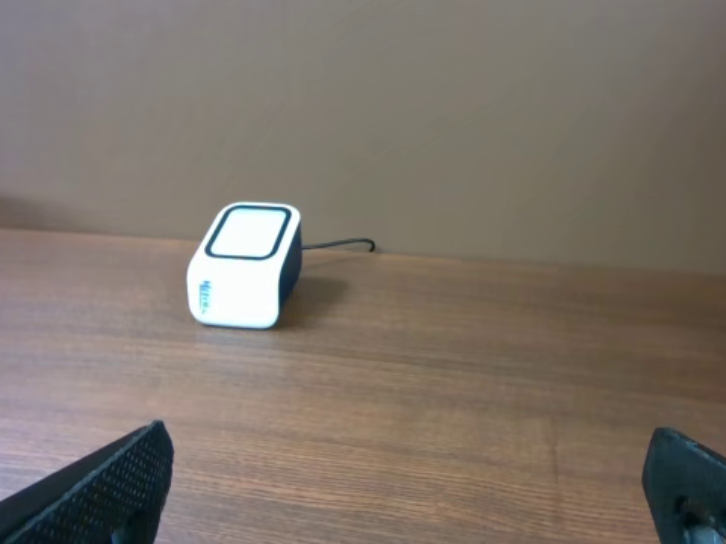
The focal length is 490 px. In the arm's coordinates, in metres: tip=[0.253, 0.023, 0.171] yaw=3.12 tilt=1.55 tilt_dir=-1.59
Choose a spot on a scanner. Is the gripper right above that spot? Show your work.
Scanner: at (245, 266)
Spot straight below the gripper: below the image
Error right in the image ≈ -0.148 m
Error up in the image ≈ 0.336 m
Image right, in the arm's axes = (cos(yaw), sin(yaw)) = (cos(3.12), sin(3.12)) = (-1.000, 0.022)
Image up, in the arm's axes = (-sin(yaw), cos(yaw)) = (-0.022, -1.000)
Move = error right × image right + error up × image up = -0.148 × (-1.000, 0.022) + 0.336 × (-0.022, -1.000) = (0.141, -0.339) m
Goal = tip + move = (0.253, 0.023) + (0.141, -0.339) = (0.394, -0.316) m
Distance to move = √(0.141² + (-0.339)²) = 0.367 m
Lined up (within 0.02 m)? 0.367 ≥ 0.02, so no
